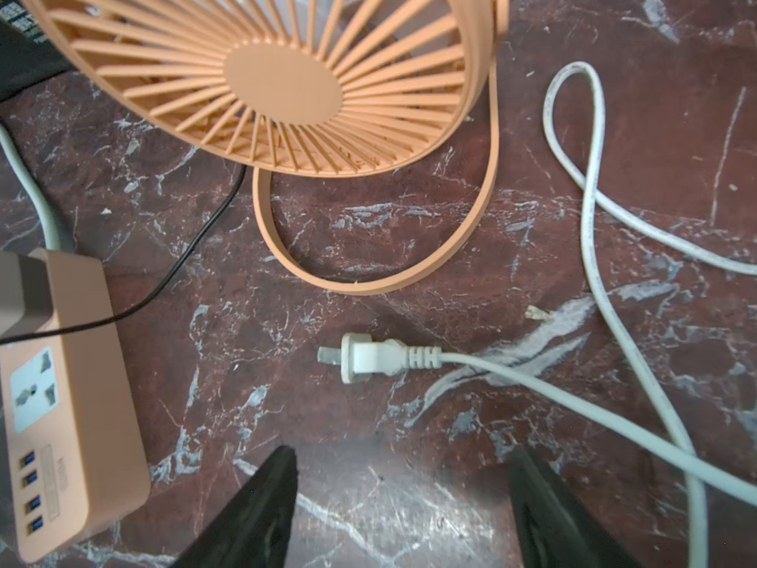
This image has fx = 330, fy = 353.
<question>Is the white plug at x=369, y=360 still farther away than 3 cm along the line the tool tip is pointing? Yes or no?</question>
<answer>Yes</answer>
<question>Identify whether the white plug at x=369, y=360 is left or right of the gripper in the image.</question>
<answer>The lateral correction needed for the white plug at x=369, y=360 is to the left.</answer>
